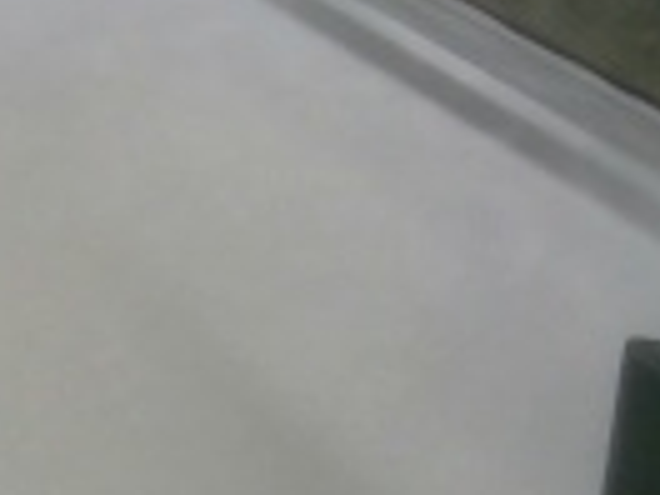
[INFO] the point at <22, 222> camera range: 21.6cm
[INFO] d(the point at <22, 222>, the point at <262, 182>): 4.9cm
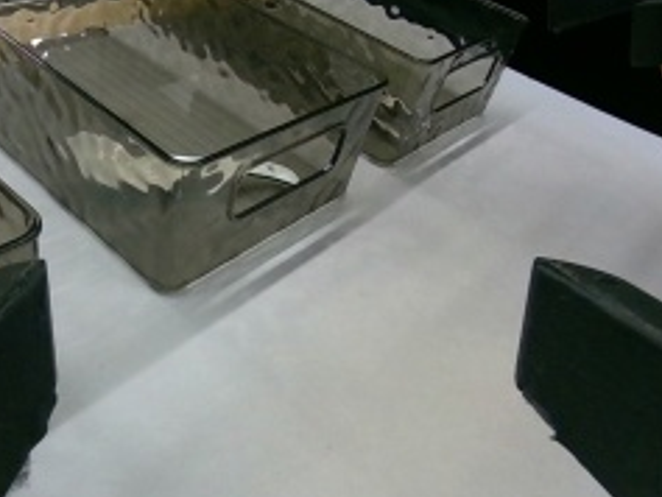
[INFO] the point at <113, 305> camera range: 26.6cm
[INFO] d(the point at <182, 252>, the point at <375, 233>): 12.9cm
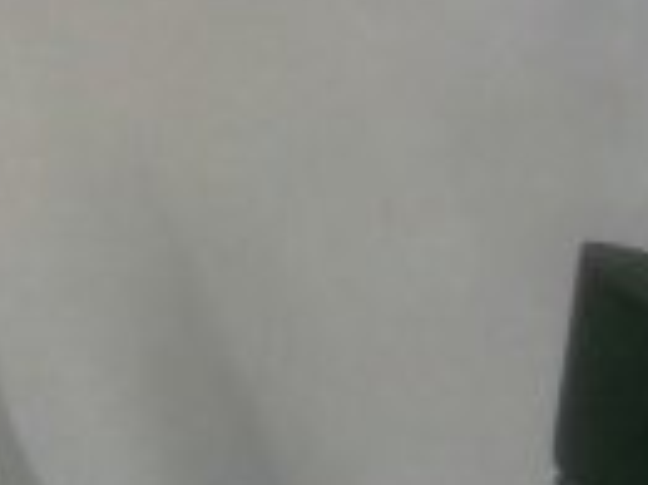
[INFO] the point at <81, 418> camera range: 16.2cm
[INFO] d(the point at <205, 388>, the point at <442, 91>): 6.4cm
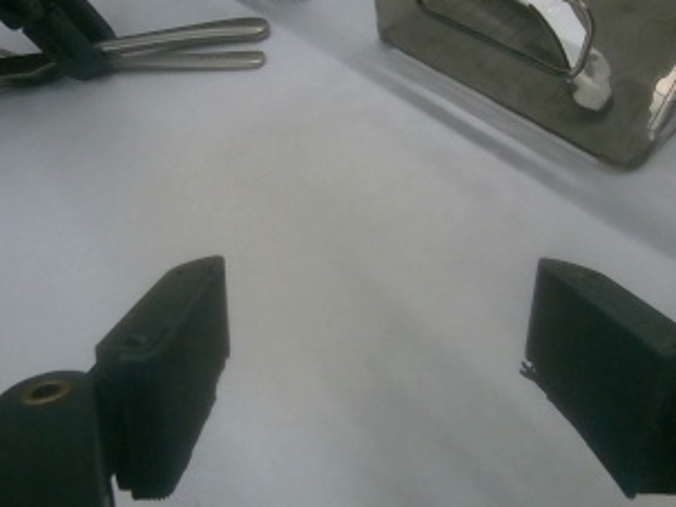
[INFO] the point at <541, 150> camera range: 21.2cm
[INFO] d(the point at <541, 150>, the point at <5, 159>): 27.2cm
